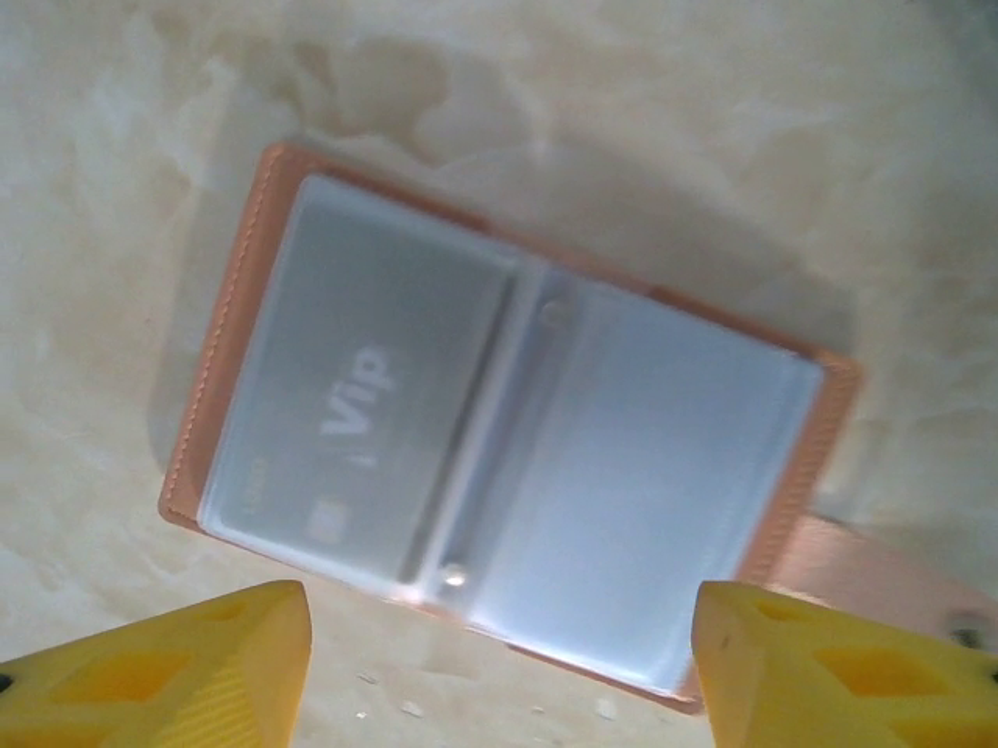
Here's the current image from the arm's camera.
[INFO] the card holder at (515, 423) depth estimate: 15 centimetres
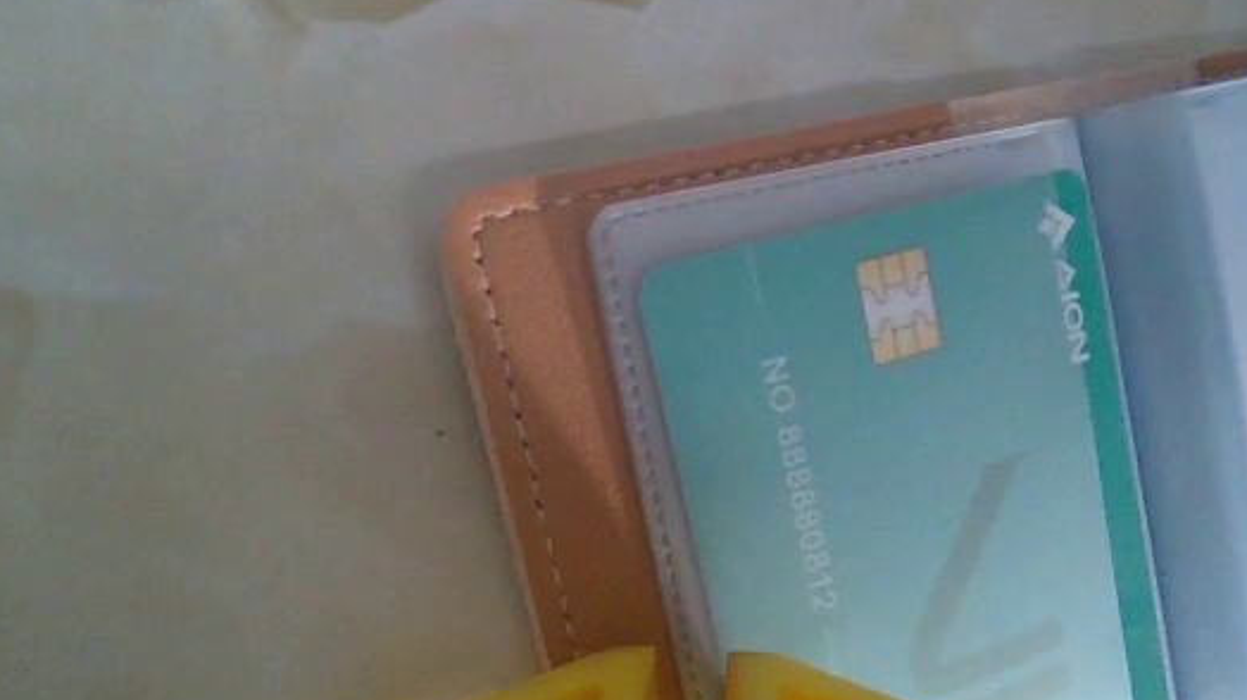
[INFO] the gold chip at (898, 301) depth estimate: 10 centimetres
